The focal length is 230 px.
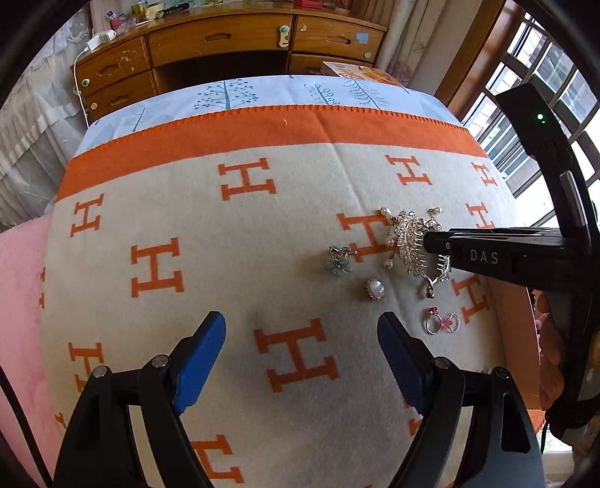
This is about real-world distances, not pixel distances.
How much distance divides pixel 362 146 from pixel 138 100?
0.900 m

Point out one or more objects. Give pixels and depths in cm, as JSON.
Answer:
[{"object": "blue flower brooch", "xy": [337, 262], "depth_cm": 15.9}, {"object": "comb", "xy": [408, 240], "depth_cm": 17.5}]

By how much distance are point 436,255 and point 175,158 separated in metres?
0.258

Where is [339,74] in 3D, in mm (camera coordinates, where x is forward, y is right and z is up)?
(493, 114, 504)

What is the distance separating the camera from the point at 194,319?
0.141 meters

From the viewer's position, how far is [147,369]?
0.066 metres

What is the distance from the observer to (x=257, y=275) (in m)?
0.159

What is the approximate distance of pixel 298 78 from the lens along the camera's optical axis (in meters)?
0.279

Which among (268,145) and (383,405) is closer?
(383,405)

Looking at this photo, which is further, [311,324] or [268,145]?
[268,145]

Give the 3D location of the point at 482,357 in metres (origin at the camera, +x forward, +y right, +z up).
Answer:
(0.152, 0.176, -0.098)

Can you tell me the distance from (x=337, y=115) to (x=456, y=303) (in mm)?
245

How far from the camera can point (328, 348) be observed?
0.146 metres

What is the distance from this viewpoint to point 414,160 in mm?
231

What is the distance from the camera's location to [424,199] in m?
0.209

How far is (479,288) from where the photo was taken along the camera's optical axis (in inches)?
7.03

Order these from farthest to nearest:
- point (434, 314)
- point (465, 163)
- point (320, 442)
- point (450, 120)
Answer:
point (450, 120), point (465, 163), point (434, 314), point (320, 442)

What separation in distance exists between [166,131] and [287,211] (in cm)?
17.9
